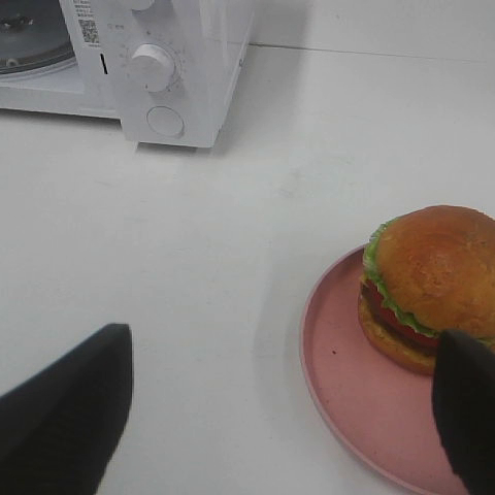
* **the pink plate at (413, 414) forward offset from the fingertips along the approach axis:** 18cm
* **L/R of the pink plate at (413, 414) w.r.t. gripper:** right
* **Vertical direction from the tool axis to the pink plate at (413, 414) in wrist view:** down
